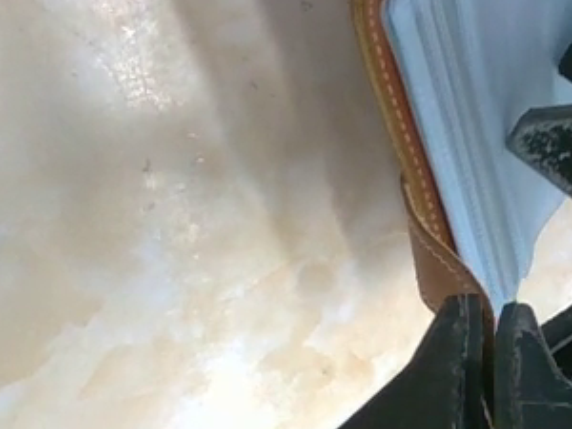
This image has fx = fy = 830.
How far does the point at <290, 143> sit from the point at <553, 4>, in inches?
approx. 3.4 in
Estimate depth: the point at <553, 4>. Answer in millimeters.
approx. 224 mm
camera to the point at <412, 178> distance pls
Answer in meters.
approx. 0.180 m
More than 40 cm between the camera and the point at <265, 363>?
no
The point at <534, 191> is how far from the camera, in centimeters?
approx. 22.0 cm
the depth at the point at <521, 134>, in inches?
approx. 7.9 in
